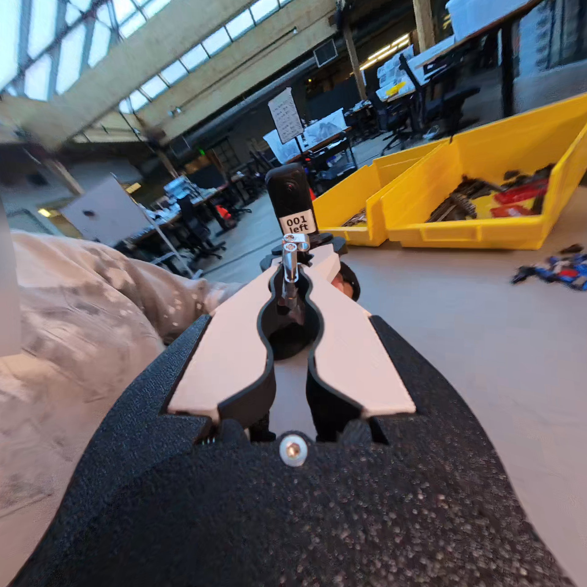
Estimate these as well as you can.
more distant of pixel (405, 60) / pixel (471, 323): Pixel (405, 60)
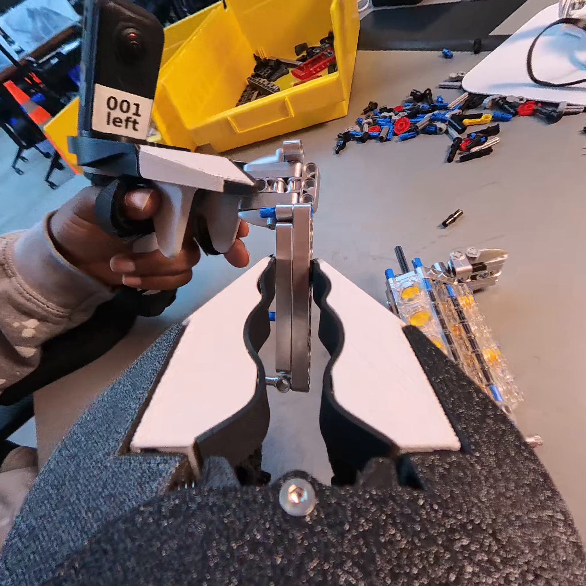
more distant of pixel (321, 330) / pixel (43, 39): Pixel (43, 39)
